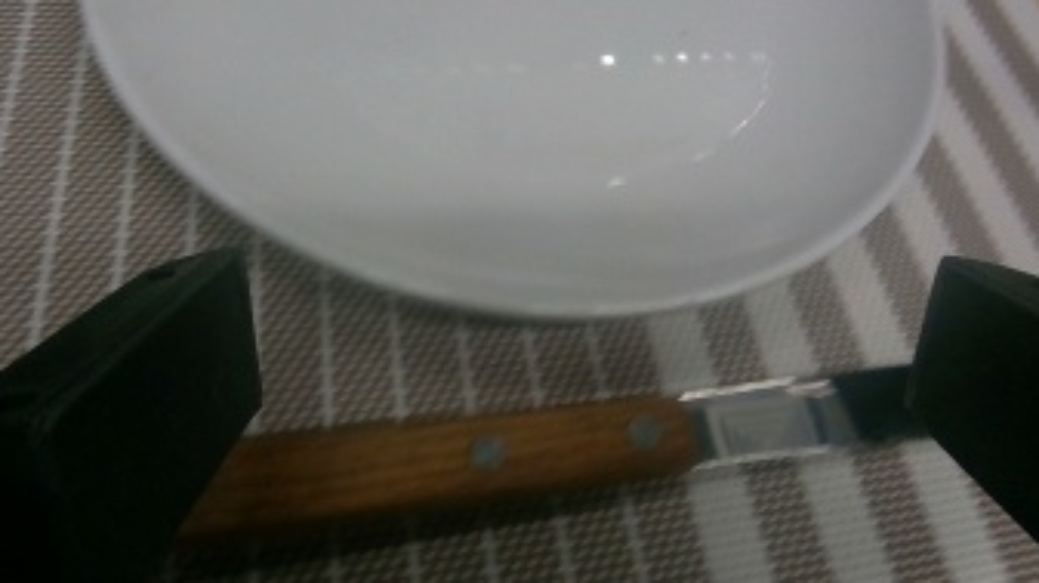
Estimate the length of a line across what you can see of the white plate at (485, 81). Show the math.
True size ≈ 16.8 cm
Edge pixels: (121, 100), (935, 100)
Size in the image = 935 - 121 = 814 px
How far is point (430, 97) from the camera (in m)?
0.150
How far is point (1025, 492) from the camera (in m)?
0.070
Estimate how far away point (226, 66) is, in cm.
14.1
